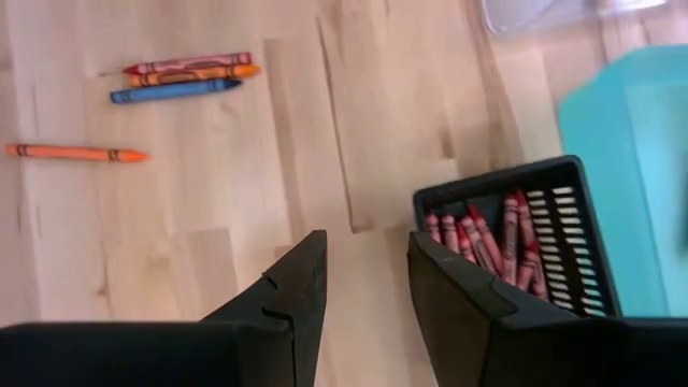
the red crayon at [490, 243] forward offset from the fingertips along the gripper's pointing direction: 128 millimetres
the orange crayon at [234, 71] up/down from approach axis (gripper frame): 48 millimetres up
sideways alignment to the orange crayon at [234, 71]: 88 millimetres left
the blue crayon at [199, 87] L/R of the jaws: left
left or right from the fingertips to the red crayon at [490, 243]: right
left or right from the fingertips to the black basket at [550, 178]: right
